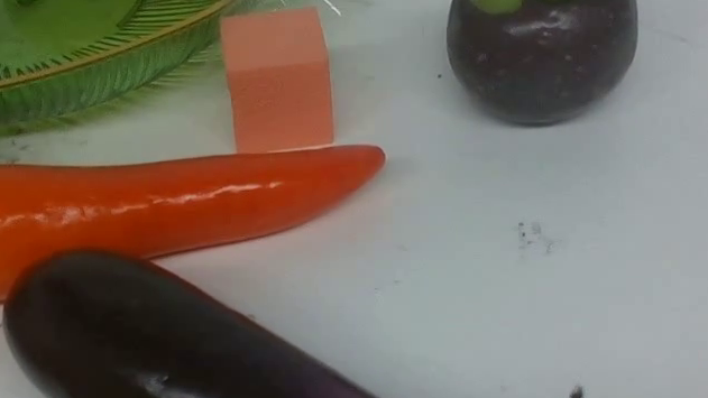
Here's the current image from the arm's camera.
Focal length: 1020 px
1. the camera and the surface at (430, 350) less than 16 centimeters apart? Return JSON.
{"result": false}
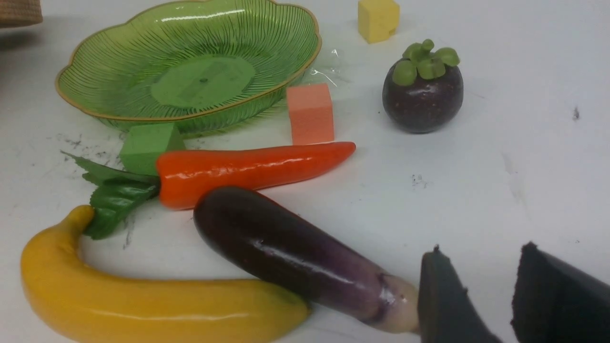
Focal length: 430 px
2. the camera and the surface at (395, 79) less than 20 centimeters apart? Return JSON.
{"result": false}
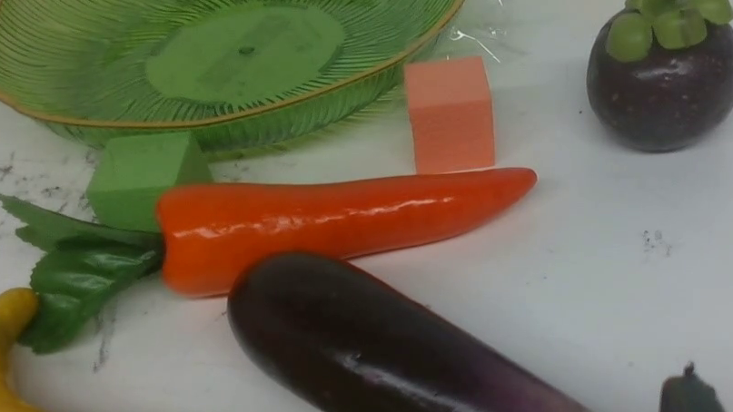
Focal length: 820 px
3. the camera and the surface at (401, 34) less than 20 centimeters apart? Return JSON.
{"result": false}
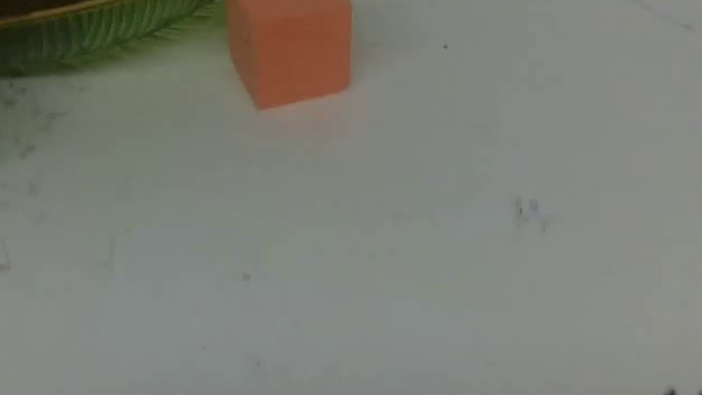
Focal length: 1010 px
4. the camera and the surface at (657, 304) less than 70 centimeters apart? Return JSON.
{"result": true}
